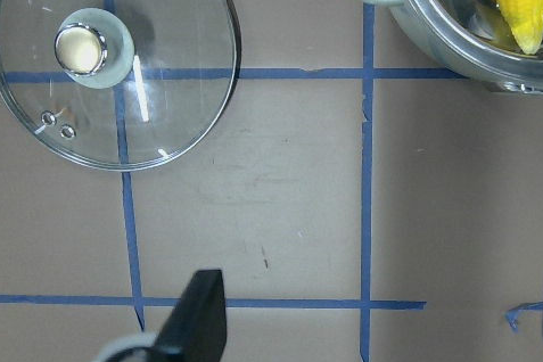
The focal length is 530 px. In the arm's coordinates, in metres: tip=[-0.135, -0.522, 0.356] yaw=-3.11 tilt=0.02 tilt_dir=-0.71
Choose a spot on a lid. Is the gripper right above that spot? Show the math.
Lid: pixel (112, 32)
Where the gripper would land: (371, 122)
Gap right in the image ≈ -0.219 m
Gap up in the image ≈ 0.088 m
Image right, in the arm's axes = (cos(yaw), sin(yaw)) = (cos(-3.11), sin(-3.11)) = (-1.000, -0.032)
Image up, in the arm's axes = (-sin(yaw), cos(yaw)) = (0.032, -1.000)
Move = gap right × image right + gap up × image up = -0.219 × (-1.000, -0.032) + 0.088 × (0.032, -1.000) = (0.222, -0.081) m
Goal = tip + move = (-0.135, -0.522) + (0.222, -0.081) = (0.087, -0.603) m
Distance to move = √(0.222² + (-0.081)²) = 0.236 m
Lined up (within 0.02 m)? 0.236 ≥ 0.02, so no
